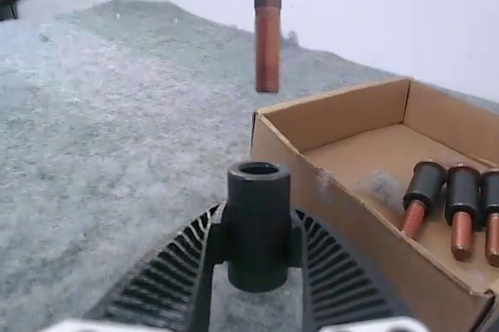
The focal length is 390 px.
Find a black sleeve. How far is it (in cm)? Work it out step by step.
Location: (256, 224)
Edge pixels: (256, 162), (256, 292)
Size in the image = 292 - 162 = 130 px
True size ≈ 3.8 cm
Depth = focal length · true size / size in the image = 390 · 3.8 / 130 = 11.4 cm
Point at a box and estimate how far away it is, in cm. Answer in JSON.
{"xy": [377, 244], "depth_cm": 16.3}
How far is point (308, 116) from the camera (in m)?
0.249
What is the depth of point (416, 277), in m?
0.151
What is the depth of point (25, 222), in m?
0.195
